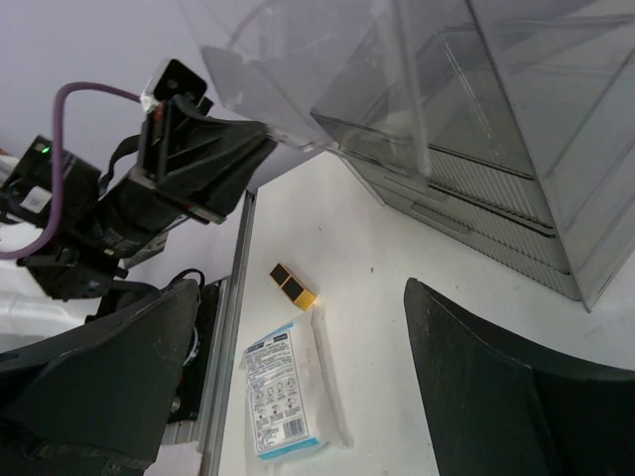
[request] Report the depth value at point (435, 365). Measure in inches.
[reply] 4.4 inches
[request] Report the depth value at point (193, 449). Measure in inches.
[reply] 18.3 inches
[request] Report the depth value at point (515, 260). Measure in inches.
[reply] 12.3 inches
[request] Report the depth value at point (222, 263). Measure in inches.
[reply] 24.9 inches
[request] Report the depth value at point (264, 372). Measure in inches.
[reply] 15.4 inches
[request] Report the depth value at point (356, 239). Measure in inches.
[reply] 18.8 inches
